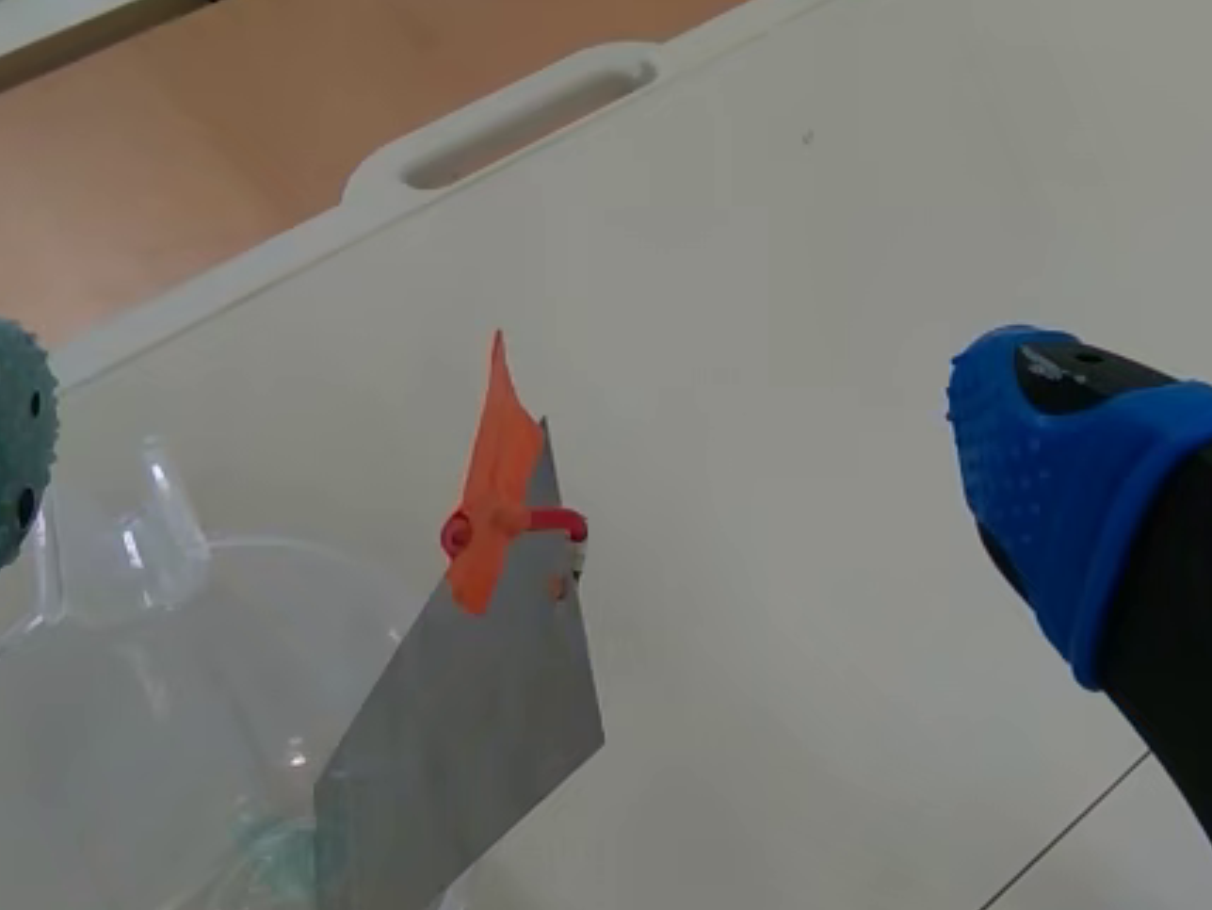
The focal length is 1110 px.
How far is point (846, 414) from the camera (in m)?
0.312
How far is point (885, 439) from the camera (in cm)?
30.6
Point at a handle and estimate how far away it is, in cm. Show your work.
Position in the image: (459, 145)
Opposite edges: (346, 203), (657, 47)
Size in the image = √((657 - 346)² + (203 - 47)²) = 348 px
Physical size ≈ 12.8 cm
Depth = focal length · physical size / size in the image = 1110 · 12.8 / 348 = 40.8 cm
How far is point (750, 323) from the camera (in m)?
0.332
